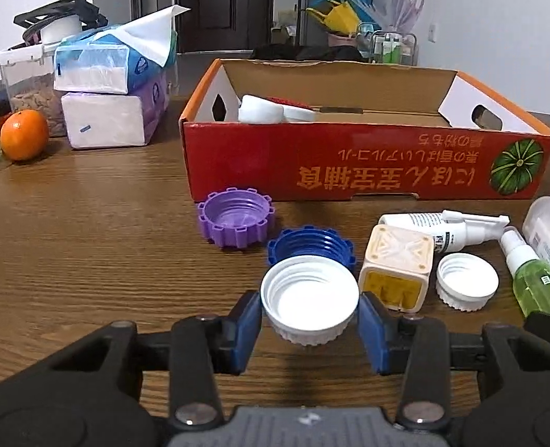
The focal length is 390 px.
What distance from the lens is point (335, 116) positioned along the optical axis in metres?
0.488

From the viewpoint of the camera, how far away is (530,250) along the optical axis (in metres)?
0.227

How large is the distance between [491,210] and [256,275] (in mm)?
220

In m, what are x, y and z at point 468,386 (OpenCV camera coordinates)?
(0.100, 0.088, 0.175)

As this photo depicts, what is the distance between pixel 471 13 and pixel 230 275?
1.536 m

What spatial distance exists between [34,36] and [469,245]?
0.556 m

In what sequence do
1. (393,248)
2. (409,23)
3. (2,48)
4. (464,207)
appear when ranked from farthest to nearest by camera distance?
(2,48)
(409,23)
(464,207)
(393,248)

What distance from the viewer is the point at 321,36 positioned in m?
2.705

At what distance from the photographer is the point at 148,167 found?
0.375m

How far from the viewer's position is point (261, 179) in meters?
0.308

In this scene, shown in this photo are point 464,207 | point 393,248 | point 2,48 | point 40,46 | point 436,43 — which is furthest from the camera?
point 2,48

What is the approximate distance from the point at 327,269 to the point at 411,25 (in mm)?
2181

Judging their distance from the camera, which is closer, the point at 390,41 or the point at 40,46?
the point at 40,46

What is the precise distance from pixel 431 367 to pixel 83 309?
0.712 feet

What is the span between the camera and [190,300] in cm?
23.4

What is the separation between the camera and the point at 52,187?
1.141ft

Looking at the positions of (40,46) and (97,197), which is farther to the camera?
(40,46)

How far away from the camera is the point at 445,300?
0.225m

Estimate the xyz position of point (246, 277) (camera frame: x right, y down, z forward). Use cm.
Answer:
(-1.8, 3.5, 25.2)

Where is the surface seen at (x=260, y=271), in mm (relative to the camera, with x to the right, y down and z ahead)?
(-10, 31, 257)

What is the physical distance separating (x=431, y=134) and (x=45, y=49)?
0.436 m

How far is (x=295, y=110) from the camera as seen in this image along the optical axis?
31.7 centimetres

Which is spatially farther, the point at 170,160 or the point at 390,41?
the point at 390,41
